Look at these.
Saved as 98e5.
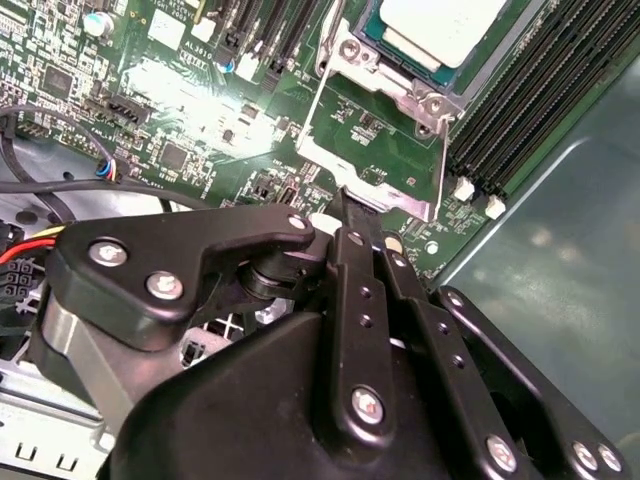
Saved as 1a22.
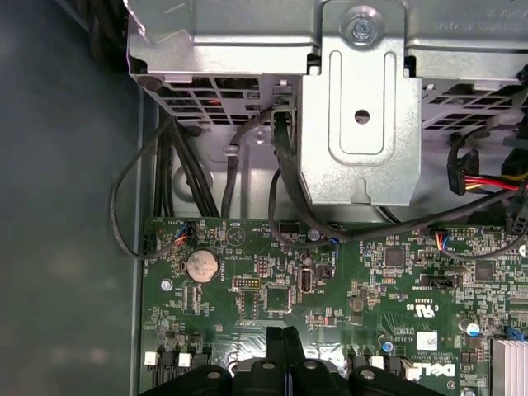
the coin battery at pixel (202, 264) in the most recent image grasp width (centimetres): 2.1
